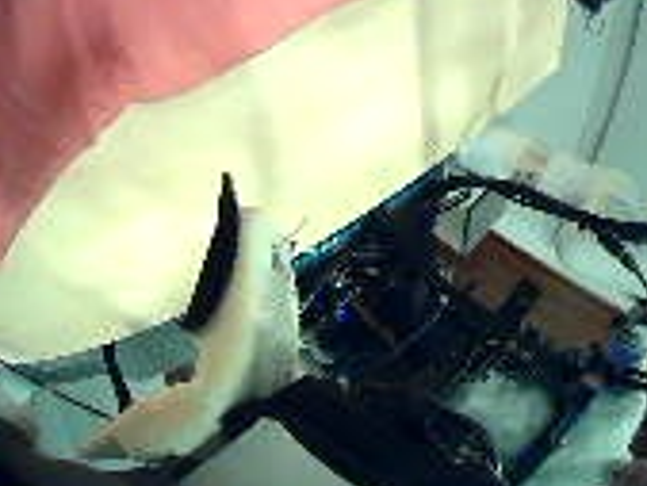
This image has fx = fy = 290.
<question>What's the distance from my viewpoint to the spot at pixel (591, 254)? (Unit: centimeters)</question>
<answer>approximately 30.5 cm</answer>
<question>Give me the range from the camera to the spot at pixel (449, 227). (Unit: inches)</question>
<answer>approximately 55.5 in</answer>
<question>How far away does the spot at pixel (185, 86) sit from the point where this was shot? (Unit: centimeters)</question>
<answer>approximately 13.1 cm</answer>
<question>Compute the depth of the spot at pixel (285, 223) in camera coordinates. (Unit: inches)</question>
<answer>approximately 11.6 in</answer>
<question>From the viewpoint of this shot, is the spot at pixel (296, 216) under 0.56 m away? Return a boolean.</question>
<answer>true</answer>
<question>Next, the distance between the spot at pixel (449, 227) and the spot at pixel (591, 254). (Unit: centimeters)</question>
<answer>approximately 114.4 cm</answer>
